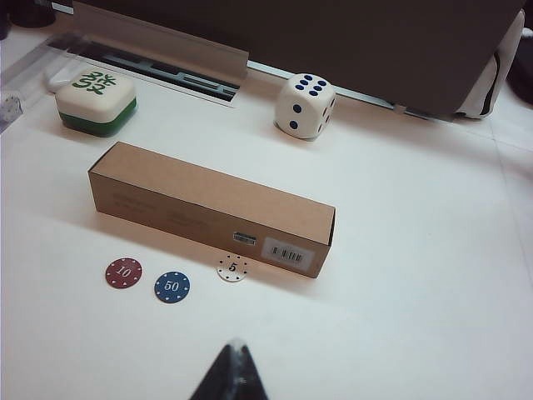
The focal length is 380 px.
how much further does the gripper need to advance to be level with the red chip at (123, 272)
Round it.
26 centimeters.
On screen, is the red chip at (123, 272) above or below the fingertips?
Above.
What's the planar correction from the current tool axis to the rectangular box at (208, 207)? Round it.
Left: 7 centimeters and down: 15 centimeters.
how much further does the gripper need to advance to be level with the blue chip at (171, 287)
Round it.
25 centimeters.
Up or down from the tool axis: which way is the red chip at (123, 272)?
Down.
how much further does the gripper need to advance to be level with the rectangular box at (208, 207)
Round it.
30 centimeters.
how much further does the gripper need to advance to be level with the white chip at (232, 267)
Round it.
29 centimeters.
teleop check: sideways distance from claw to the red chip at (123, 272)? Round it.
Left: 16 centimeters.
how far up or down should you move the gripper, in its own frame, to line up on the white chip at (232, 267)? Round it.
Down: 23 centimeters.
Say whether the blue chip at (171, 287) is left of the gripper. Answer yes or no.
Yes.
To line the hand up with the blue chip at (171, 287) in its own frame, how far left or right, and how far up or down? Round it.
Left: 11 centimeters and down: 23 centimeters.
